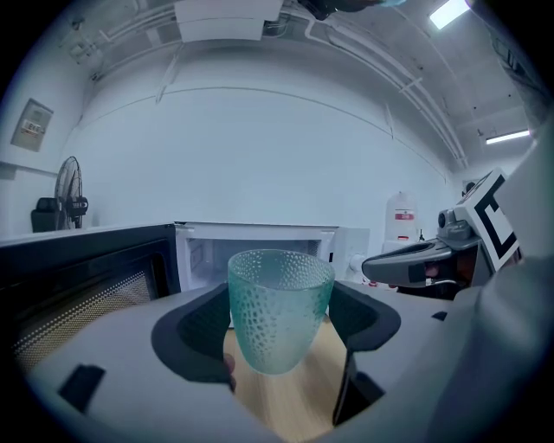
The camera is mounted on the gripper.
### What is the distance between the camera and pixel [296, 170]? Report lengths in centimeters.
92.1cm from the camera.

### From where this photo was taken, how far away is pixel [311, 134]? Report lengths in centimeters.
Somewhere near 93.8cm.

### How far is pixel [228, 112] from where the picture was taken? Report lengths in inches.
Looks like 31.6in.

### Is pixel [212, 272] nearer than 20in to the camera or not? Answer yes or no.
yes

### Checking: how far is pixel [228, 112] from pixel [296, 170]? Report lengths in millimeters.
Roughly 711mm.

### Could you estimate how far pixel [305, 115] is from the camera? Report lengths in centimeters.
Around 92.6cm.

